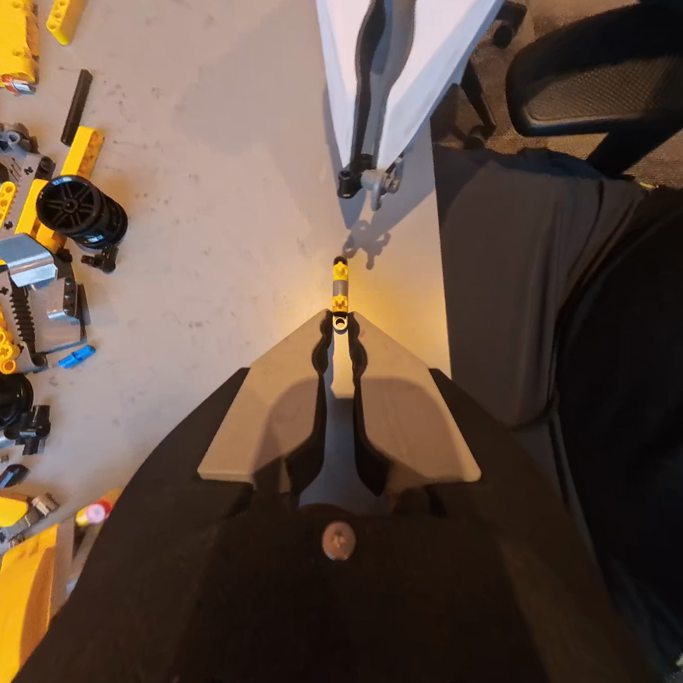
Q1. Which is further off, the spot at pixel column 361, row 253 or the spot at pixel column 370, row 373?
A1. That would be the spot at pixel column 361, row 253.

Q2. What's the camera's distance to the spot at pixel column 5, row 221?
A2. 0.152 m from the camera.

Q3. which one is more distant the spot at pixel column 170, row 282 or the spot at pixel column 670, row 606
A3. The spot at pixel column 670, row 606 is more distant.

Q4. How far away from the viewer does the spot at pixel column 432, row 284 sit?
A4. About 0.157 m.

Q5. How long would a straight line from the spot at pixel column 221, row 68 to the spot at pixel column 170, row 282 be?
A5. Roughly 0.134 m.

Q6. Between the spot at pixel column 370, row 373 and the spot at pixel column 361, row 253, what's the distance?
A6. Estimated: 0.089 m.

